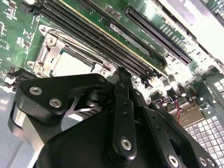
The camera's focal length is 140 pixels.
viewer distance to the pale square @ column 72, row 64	17 cm
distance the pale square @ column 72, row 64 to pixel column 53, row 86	9 cm
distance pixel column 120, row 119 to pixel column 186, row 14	6 cm
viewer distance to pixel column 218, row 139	15 cm
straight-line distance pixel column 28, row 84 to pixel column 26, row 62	12 cm
